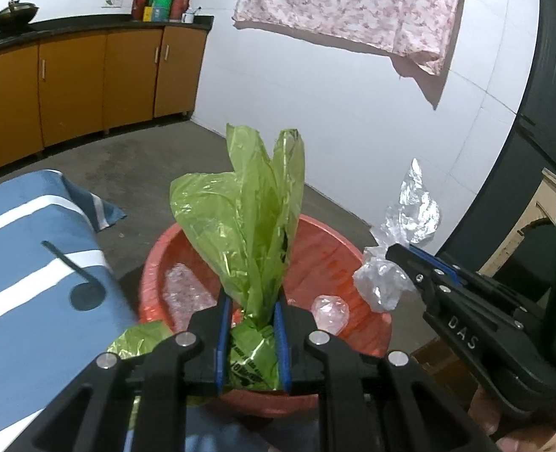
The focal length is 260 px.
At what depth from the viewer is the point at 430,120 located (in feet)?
3.13

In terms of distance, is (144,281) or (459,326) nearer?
(459,326)

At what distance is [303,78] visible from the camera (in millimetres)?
1226

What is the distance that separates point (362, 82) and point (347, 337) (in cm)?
116.4

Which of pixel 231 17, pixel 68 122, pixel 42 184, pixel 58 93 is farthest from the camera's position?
pixel 231 17

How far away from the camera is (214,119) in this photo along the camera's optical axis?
170.7cm

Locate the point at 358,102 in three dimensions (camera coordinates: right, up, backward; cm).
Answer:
(40.3, 59.4, -112.3)

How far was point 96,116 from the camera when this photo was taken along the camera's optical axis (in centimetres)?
117.0

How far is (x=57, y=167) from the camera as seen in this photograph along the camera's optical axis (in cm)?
99.4

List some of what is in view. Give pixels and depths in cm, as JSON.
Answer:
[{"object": "green plastic bag", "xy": [250, 220], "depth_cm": 9.9}]

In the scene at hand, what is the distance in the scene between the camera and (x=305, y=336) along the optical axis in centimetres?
8.0

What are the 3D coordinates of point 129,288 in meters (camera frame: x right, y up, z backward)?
(-0.463, -0.198, -0.704)

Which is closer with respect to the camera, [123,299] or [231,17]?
[123,299]

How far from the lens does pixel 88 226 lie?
0.887ft

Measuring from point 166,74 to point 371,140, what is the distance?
133.0cm

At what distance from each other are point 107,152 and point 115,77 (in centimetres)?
46.4

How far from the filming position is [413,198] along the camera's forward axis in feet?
0.59

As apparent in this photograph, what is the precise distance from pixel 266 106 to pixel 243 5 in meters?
0.70
